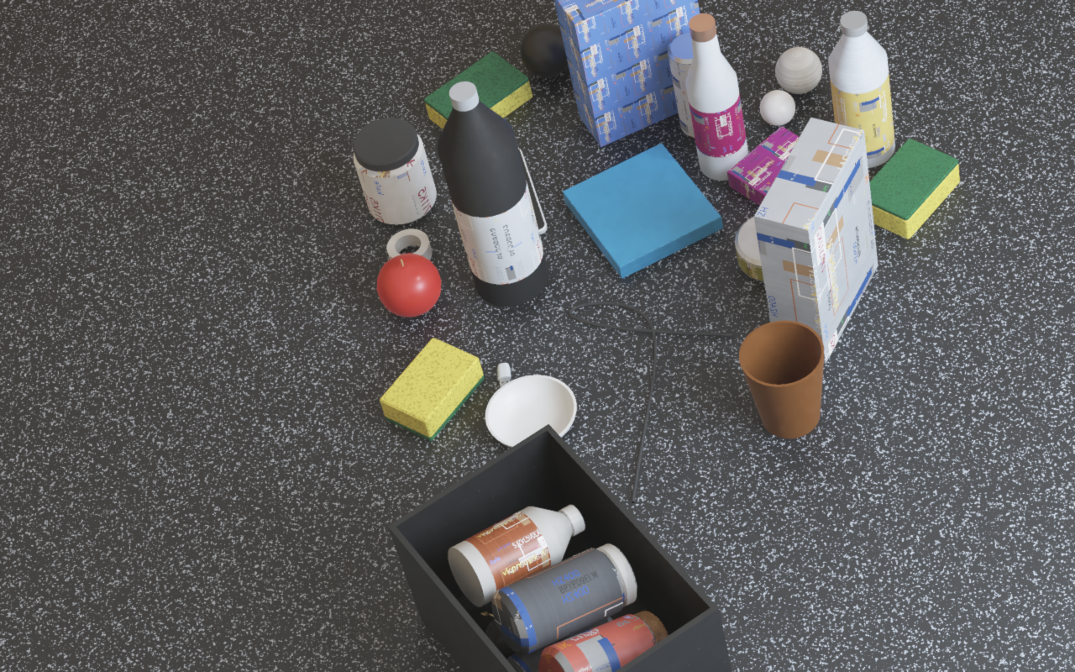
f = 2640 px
how far apart pixel 547,506 and the sponge near 911,187
Use m. Just the number.
0.60
Check which of the sponge near 911,187 and the jar near 563,598 is farther from the camera.
sponge
Determine whether pixel 147,306 is located at a distance greater than 6 metres from the camera.
Nope.
Is the plug near 504,374 less than 1.2 metres away from where the picture was taken?
Nope.
